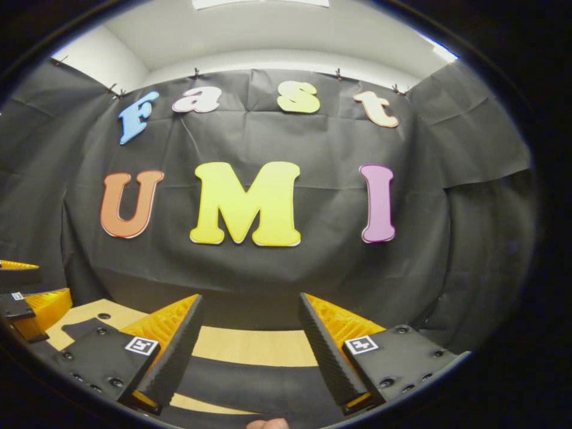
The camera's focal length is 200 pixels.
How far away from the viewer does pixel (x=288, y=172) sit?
69.4 centimeters.
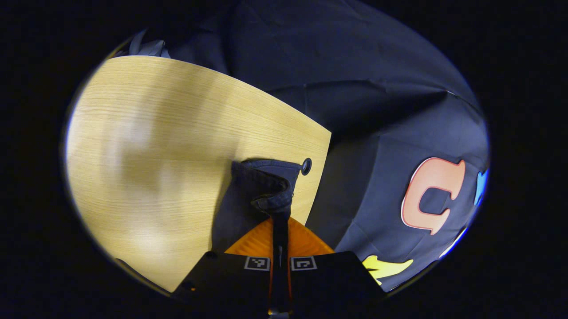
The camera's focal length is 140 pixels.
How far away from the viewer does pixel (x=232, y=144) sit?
21.1 centimeters.
